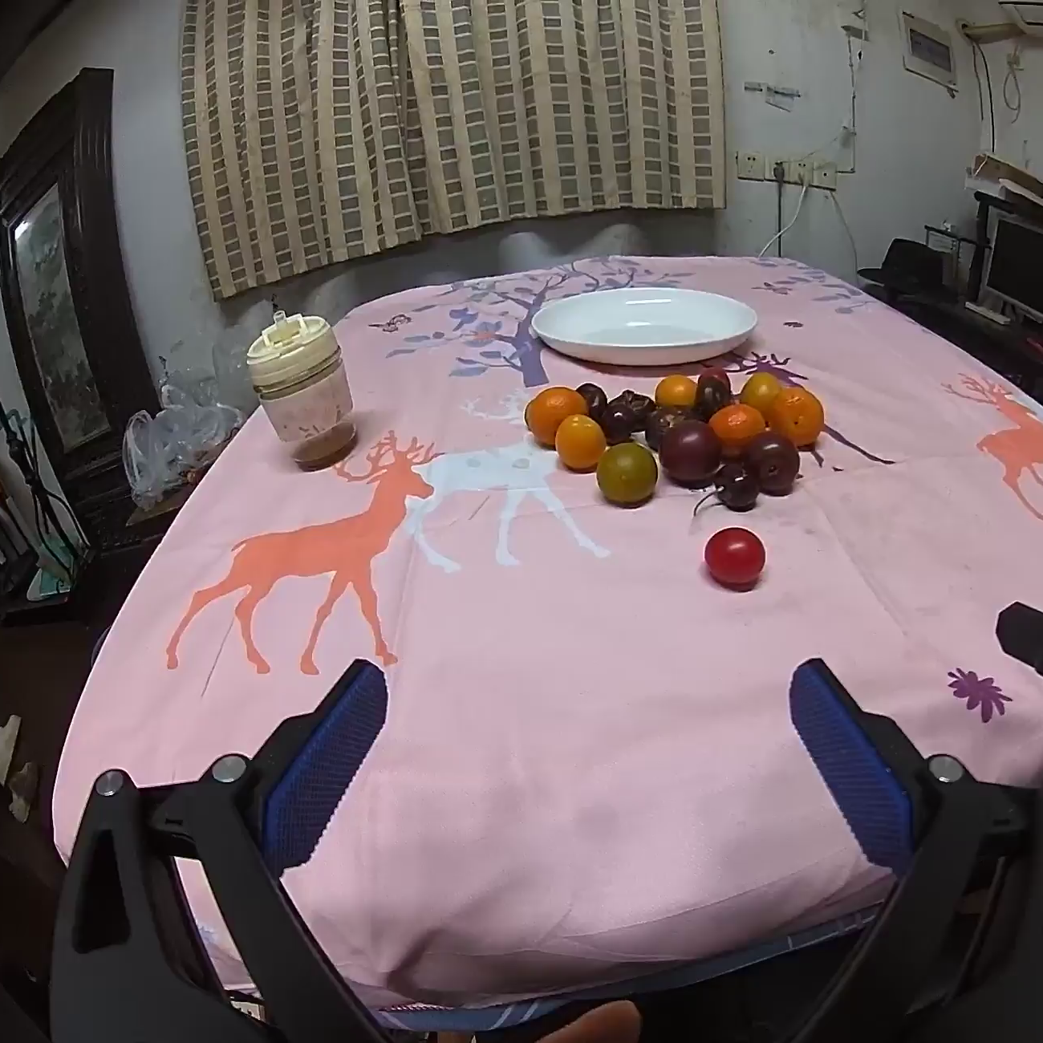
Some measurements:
the red cherry tomato near <734, 552> - width	3.1cm.
farther from lens, the red cherry tomato near <734, 552> or the cream-lidded jar	The cream-lidded jar.
